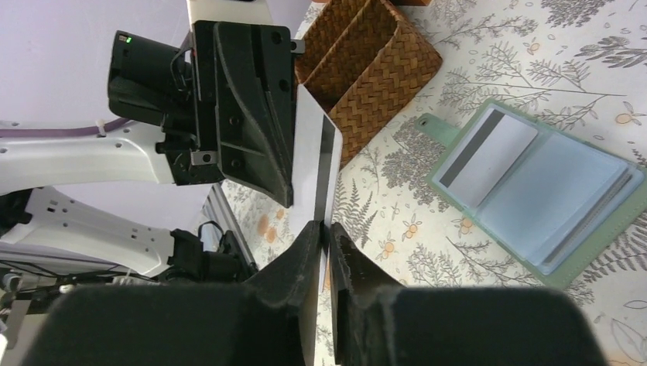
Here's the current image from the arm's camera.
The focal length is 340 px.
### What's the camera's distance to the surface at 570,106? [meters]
Approximately 0.273 m.

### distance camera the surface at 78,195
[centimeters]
Approximately 73.0 cm.

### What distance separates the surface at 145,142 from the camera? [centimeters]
Approximately 32.4 cm.

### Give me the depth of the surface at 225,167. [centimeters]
Approximately 23.1 cm.

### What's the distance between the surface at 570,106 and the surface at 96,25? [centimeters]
Approximately 74.3 cm.

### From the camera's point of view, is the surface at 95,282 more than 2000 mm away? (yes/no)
No.

